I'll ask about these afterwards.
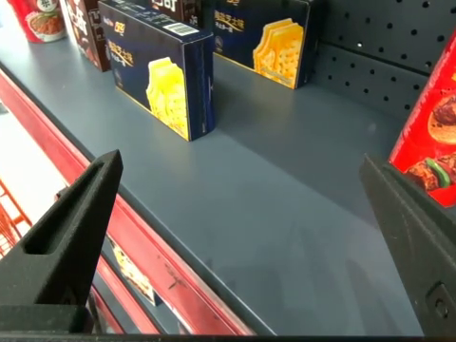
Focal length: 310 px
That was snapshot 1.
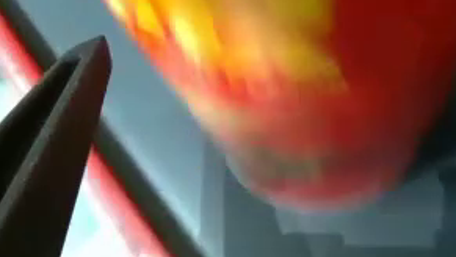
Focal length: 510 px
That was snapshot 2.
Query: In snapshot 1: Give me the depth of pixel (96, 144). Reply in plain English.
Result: Roughly 312 mm from the viewpoint.
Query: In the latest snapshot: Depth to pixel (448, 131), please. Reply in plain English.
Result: The camera is 160 mm from pixel (448, 131).
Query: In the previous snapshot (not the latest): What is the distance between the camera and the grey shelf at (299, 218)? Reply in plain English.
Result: It's about 253 mm away.
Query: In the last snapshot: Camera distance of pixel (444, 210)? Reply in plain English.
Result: It's about 155 mm away.
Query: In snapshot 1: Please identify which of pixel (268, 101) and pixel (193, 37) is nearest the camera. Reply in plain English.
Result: Pixel (193, 37) is nearer.
